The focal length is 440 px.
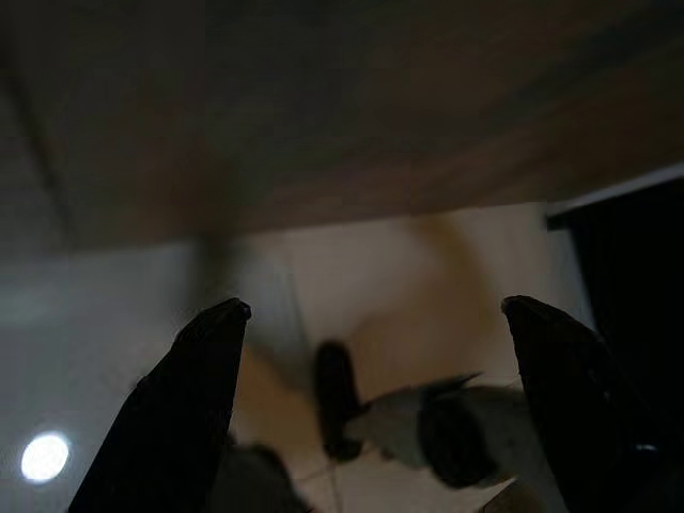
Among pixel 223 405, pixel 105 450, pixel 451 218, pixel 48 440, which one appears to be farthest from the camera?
pixel 451 218

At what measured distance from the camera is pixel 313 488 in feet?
2.079

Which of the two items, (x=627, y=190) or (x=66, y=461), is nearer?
(x=66, y=461)

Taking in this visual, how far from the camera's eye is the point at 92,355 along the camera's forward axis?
1.784 feet

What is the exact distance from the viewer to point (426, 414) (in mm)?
416

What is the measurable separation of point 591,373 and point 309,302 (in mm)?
631

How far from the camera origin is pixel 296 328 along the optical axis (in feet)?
2.214

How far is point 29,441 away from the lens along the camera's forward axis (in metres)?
0.505

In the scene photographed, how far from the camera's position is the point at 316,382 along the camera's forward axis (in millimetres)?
671

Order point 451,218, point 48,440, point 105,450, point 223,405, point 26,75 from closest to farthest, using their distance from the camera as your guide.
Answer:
1. point 105,450
2. point 223,405
3. point 26,75
4. point 48,440
5. point 451,218

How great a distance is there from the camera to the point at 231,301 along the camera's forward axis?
112mm

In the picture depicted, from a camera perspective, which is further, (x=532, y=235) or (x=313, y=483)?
(x=532, y=235)

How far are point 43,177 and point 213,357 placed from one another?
0.299 m

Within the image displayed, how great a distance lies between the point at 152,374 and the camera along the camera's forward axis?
8.1cm

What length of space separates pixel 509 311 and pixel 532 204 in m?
0.985

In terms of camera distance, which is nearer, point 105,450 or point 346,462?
point 105,450

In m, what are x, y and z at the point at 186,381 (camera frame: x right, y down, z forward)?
(-0.029, 0.024, 0.079)

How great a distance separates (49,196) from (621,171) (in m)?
0.859

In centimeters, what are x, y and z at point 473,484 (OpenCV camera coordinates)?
(10.7, 19.6, 36.1)

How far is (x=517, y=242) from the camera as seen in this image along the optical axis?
95.7cm

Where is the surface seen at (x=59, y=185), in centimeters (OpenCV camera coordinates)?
(-21.9, -5.0, 32.7)

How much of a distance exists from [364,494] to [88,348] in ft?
1.535

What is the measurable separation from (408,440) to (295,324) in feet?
0.937
